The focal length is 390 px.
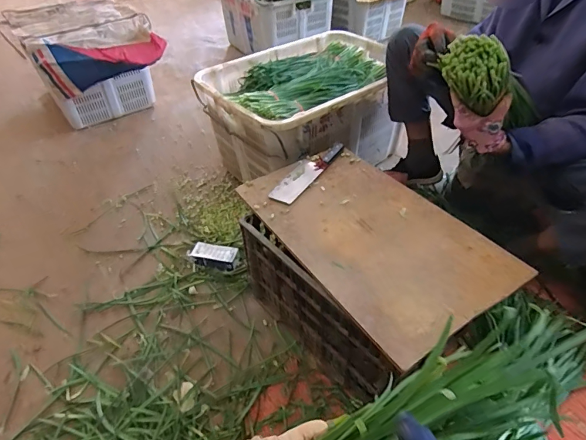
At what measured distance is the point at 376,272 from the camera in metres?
0.744

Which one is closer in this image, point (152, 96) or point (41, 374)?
point (41, 374)

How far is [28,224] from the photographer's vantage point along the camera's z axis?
1438 millimetres

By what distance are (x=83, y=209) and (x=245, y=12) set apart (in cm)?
142.8

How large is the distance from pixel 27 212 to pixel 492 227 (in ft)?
5.309

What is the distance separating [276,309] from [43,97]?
73.17 inches

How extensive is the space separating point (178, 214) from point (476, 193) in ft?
3.142

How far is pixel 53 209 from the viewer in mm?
1465

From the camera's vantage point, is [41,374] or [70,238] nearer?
[41,374]

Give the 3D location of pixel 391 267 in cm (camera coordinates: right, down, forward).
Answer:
(18.8, 9.2, 74.8)

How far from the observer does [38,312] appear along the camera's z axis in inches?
41.56

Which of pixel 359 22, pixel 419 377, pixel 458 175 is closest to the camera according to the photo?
pixel 419 377

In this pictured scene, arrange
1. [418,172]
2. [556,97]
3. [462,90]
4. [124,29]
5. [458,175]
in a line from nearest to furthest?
[462,90] → [556,97] → [458,175] → [418,172] → [124,29]

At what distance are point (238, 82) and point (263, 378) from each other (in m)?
1.000

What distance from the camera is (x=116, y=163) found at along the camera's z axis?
1.548 m

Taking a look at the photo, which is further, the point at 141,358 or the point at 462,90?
the point at 141,358

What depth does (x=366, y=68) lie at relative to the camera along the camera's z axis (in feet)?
4.638

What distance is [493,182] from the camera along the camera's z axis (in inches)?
44.68

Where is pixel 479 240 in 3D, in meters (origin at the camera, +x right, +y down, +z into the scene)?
(0.378, 0.041, 0.791)

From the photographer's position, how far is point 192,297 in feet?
3.531

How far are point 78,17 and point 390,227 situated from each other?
1.699 metres

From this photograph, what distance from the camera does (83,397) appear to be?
2.885ft

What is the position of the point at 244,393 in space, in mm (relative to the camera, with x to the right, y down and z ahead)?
(-107, 383, 866)
